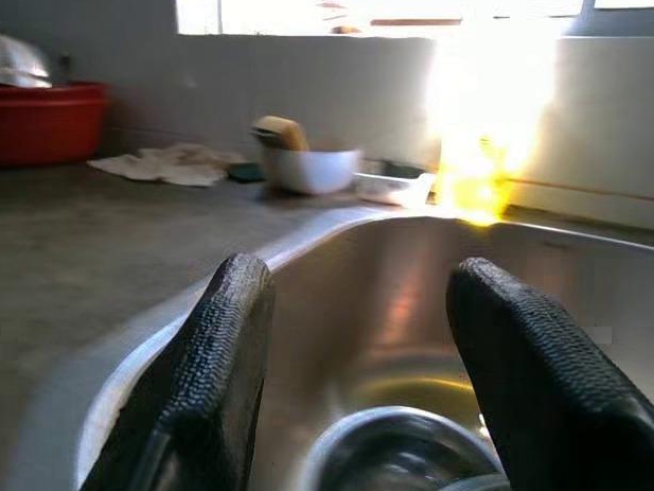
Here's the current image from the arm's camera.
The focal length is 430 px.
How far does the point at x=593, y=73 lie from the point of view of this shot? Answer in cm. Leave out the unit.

46.0

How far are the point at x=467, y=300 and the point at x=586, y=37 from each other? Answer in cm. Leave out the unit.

49.5

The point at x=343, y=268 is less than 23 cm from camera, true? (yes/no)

No

